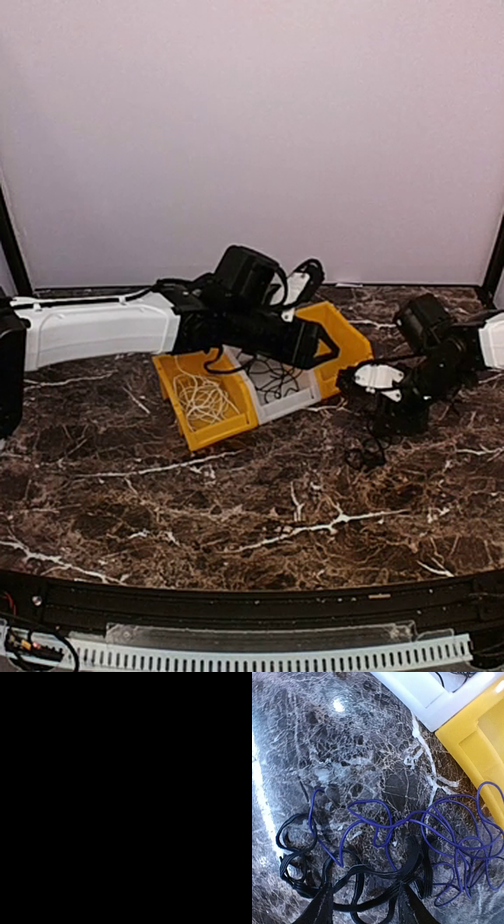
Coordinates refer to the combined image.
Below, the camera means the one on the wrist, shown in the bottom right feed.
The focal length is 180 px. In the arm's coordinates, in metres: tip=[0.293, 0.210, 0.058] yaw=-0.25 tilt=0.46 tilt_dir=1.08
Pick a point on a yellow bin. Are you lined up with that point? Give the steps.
Yellow bin: pixel (496, 741)
Going straight down, the gripper lands at: (359, 864)
Error right in the picture ≈ 0.141 m
Error up in the picture ≈ 0.111 m
Picture right, in the arm's axes = (cos(yaw), sin(yaw)) = (cos(-0.25), sin(-0.25)) = (0.969, -0.247)
Picture up, in the arm's axes = (-sin(yaw), cos(yaw)) = (0.247, 0.969)
Move = error right × picture right + error up × picture up = 0.141 × (0.969, -0.247) + 0.111 × (0.247, 0.969) = (0.164, 0.073) m
Goal = tip + move = (0.293, 0.210) + (0.164, 0.073) = (0.457, 0.283) m
Length of the move = √(0.164² + 0.073²) = 0.180 m
Lined up (within 0.02 m)? 0.180 ≥ 0.02, so no
